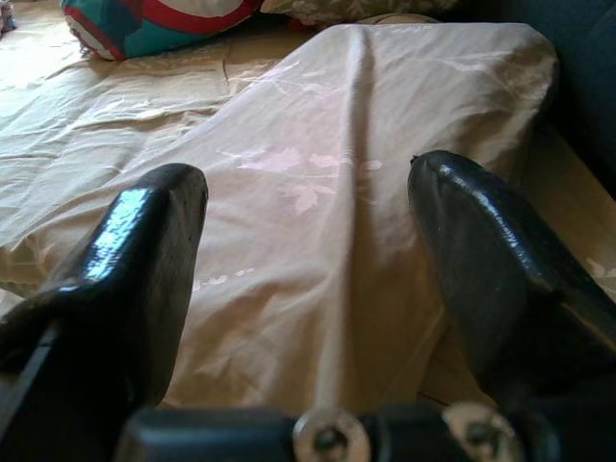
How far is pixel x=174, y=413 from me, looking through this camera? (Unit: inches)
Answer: 1.8 in
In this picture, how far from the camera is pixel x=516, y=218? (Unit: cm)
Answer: 6.4 cm
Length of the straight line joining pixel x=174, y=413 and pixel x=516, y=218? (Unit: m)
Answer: 0.059 m
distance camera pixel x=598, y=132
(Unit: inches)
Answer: 18.4 in
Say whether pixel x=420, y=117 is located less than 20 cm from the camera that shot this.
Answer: No
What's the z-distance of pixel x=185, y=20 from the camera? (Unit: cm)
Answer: 82.6 cm
